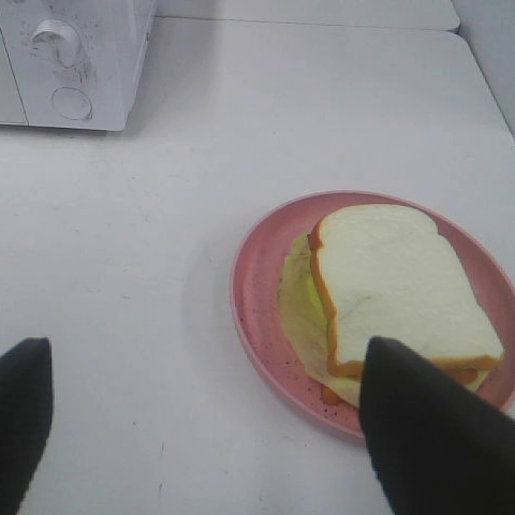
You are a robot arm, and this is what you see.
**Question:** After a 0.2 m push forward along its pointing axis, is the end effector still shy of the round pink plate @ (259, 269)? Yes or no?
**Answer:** yes

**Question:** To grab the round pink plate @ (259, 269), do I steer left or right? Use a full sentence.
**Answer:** To line up with the round pink plate @ (259, 269), the gripper must shift right.

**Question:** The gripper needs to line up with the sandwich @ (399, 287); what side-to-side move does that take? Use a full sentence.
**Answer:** The TCP must translate sideways to align with the sandwich @ (399, 287), by 0.133 m to the right.

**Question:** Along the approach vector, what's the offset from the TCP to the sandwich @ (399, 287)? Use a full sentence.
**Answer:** Depth-wise, along the approach, the sandwich @ (399, 287) lies in front of the fingers by 0.222 m.

